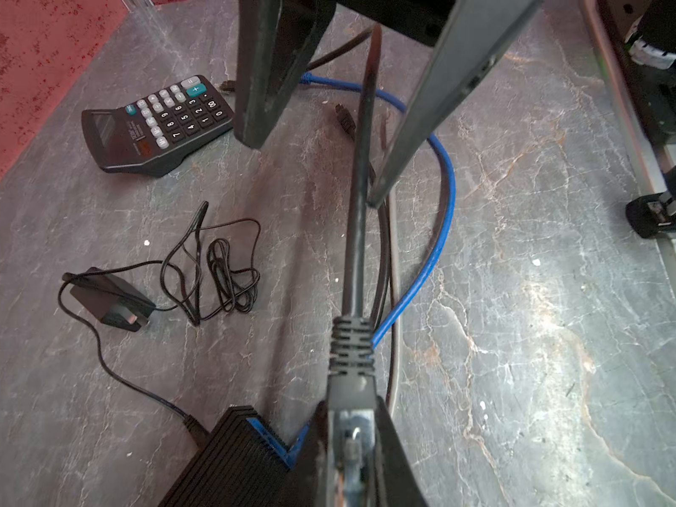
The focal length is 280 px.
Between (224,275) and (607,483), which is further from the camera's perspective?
(224,275)

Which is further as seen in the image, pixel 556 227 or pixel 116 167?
pixel 116 167

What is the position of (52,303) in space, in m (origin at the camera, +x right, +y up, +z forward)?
(-0.275, -0.045, 0.288)

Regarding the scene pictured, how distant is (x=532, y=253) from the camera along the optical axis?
0.672 ft

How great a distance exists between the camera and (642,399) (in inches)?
6.19

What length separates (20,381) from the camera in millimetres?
258

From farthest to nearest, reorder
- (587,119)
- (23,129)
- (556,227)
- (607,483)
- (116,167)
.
(23,129)
(116,167)
(587,119)
(556,227)
(607,483)

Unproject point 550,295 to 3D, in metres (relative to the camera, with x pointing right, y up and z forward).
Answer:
(0.146, -0.027, 0.191)

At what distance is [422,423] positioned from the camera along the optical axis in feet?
0.583

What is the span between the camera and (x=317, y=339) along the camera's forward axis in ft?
0.705

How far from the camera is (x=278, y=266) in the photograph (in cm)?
24.9

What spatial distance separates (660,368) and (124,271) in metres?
0.418

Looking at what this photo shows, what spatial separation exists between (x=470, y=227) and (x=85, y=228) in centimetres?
39.2

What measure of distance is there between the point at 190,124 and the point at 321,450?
351mm

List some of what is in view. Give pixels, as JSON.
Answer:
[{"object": "cable", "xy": [357, 245]}]

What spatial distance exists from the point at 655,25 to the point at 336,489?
362 millimetres

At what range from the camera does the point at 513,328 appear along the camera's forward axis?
18.8 centimetres

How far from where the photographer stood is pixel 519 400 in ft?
0.561
